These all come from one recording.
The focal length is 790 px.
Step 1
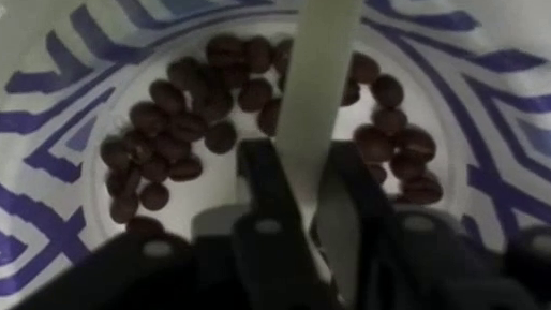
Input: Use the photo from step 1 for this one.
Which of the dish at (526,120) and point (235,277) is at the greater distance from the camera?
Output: The dish at (526,120).
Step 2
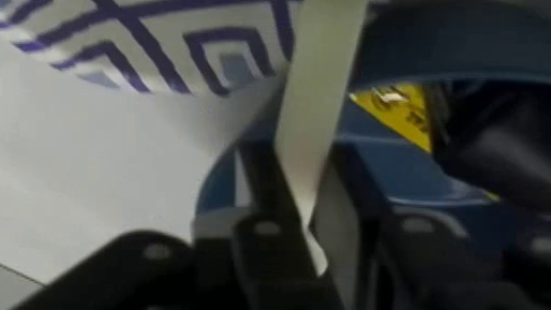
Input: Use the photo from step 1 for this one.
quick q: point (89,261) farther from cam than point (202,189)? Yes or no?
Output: No.
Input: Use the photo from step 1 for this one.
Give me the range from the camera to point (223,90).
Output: 20.3 cm.
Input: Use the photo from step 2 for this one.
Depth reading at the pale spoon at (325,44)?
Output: 15.1 cm.
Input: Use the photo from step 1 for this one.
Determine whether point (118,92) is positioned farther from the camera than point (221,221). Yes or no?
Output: Yes.
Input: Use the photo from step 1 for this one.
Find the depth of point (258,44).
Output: 19.9 cm.
